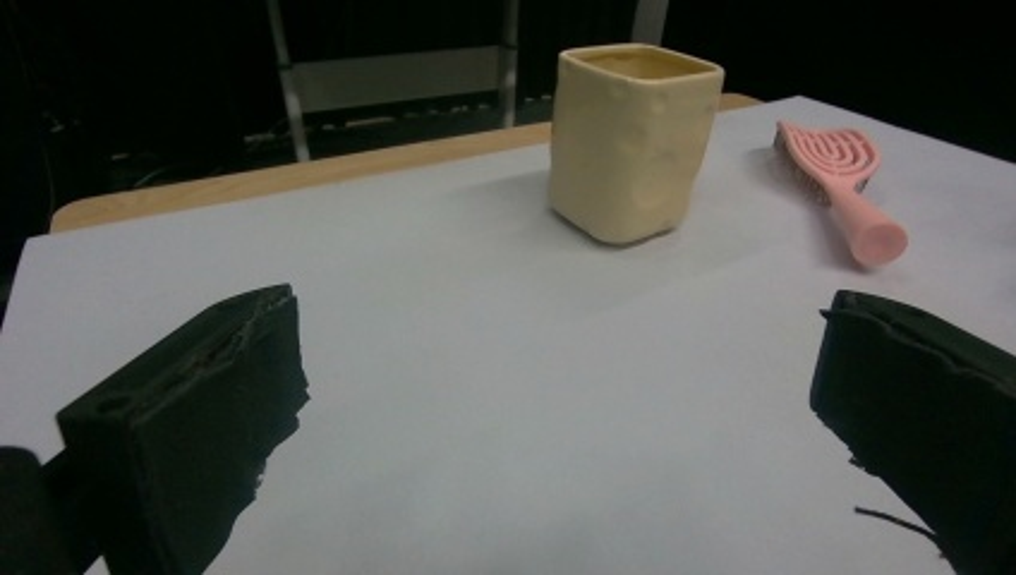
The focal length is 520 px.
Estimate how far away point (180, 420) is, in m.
0.061
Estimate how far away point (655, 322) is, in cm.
29.4
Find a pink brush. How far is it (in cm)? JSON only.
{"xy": [835, 156], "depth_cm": 42.7}
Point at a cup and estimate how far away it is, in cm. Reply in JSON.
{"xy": [636, 94], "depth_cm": 28.8}
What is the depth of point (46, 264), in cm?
31.5
